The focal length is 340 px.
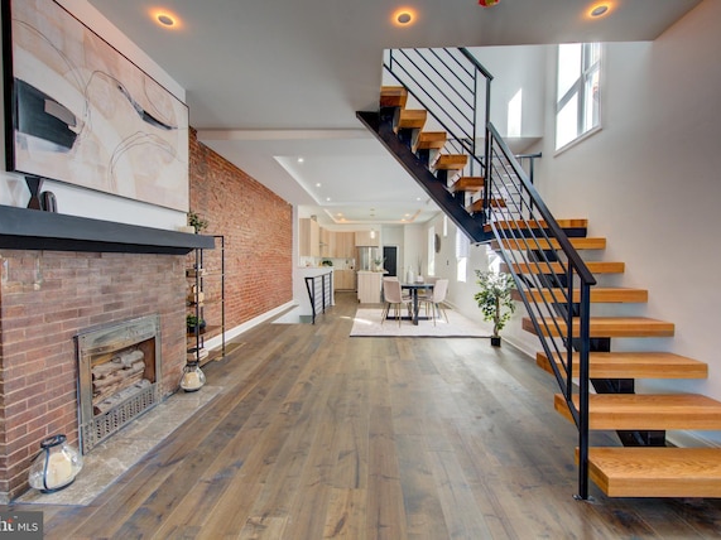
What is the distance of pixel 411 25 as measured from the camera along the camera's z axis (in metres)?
2.13

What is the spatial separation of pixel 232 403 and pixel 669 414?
289 centimetres

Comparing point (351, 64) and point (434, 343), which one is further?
point (434, 343)

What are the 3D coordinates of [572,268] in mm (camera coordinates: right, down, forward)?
(1169, -11, 1852)

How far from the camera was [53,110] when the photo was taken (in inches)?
68.5

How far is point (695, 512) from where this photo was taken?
161 cm

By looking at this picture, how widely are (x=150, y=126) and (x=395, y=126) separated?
7.19 feet

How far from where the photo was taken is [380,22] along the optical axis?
207cm

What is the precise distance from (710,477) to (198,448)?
2.68 metres

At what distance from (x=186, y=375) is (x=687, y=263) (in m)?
3.84

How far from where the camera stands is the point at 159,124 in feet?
8.53

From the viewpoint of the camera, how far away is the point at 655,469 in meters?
1.58

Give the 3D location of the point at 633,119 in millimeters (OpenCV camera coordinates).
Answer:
(2082, -1152, 2566)

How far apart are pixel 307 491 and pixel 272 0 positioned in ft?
8.80

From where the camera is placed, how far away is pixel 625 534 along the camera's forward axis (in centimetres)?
147

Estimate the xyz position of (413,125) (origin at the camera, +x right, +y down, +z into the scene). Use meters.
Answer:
(0.55, -1.49, 3.46)

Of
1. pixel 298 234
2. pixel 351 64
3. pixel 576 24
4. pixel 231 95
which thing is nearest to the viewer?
pixel 576 24

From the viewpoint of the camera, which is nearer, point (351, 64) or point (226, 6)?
point (226, 6)

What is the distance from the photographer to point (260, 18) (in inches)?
80.9

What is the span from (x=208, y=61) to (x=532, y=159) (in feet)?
11.8

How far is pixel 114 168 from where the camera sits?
2.14 m

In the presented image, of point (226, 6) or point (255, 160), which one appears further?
point (255, 160)

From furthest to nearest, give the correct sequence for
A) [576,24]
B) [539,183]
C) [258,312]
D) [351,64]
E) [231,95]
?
[258,312] → [539,183] → [231,95] → [351,64] → [576,24]
